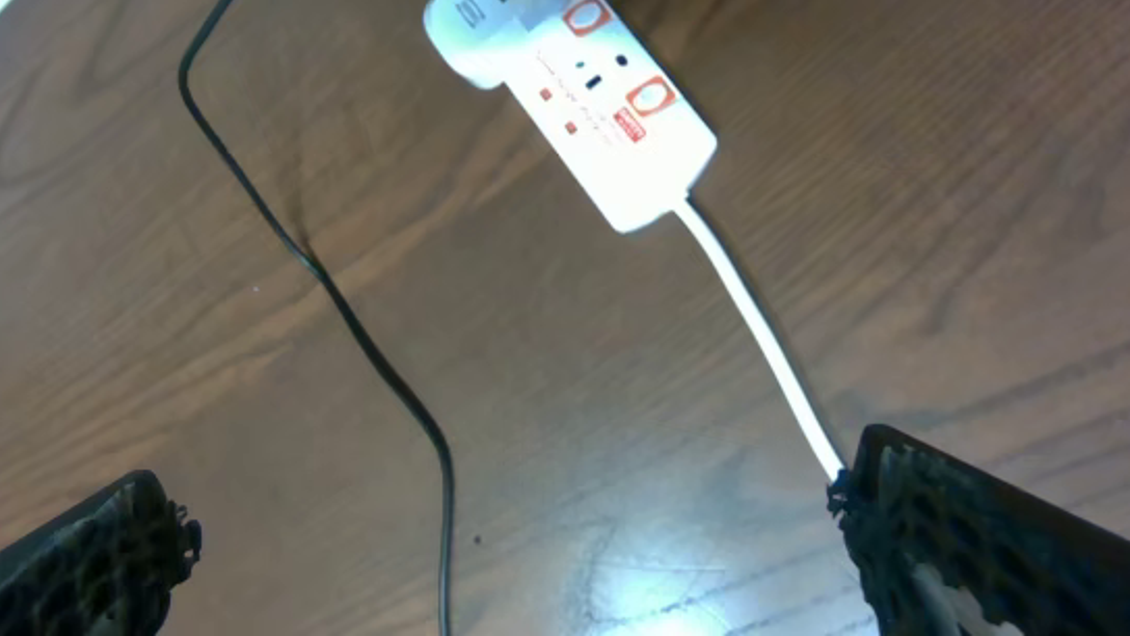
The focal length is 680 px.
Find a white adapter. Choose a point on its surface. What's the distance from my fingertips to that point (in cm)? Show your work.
Where the fingertips would meet: pixel (484, 506), depth ~ 9.5 cm
White adapter: pixel (530, 34), depth ~ 32.4 cm
Ahead = object depth - fingertip depth = 32.4 - 9.5 = 22.9 cm
Right of the fingertips ~ 2.2 cm
Down from the fingertips ~ -14.3 cm
Total distance = sqrt(ahead**2 + right**2 + down**2) = sqrt(22.9**2 + 2.2**2 + (-14.3)**2) = 27.1 cm
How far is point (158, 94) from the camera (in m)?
0.451
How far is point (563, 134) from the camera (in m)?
0.342
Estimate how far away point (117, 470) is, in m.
0.447
